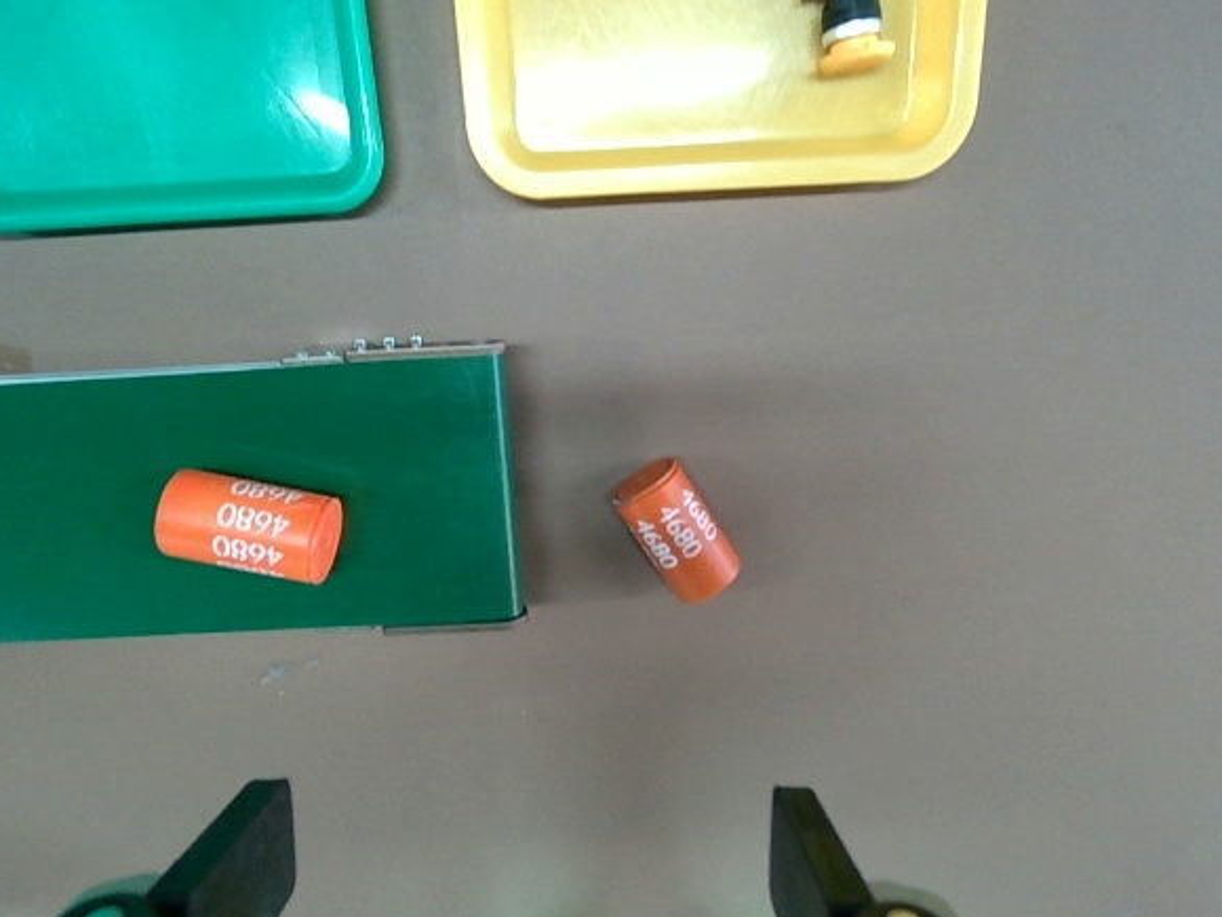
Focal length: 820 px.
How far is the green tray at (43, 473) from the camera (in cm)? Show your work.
Actual span ~ 14.7 cm
Edge pixels: (209, 370), (219, 629)
Span in the image = sqrt((219 - 209)**2 + (629 - 370)**2) = 259 px
Depth = focal length * actual span / span in the image = 820 * 14.7 / 259 = 46.5 cm
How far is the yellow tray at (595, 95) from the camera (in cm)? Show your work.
Actual span ~ 26.4 cm
Edge pixels: (466, 100), (976, 100)
Span in the image = 976 - 466 = 510 px
Depth = focal length * actual span / span in the image = 820 * 26.4 / 510 = 42.4 cm
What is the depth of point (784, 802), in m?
0.141
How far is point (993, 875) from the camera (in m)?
0.616
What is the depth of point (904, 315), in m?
0.480
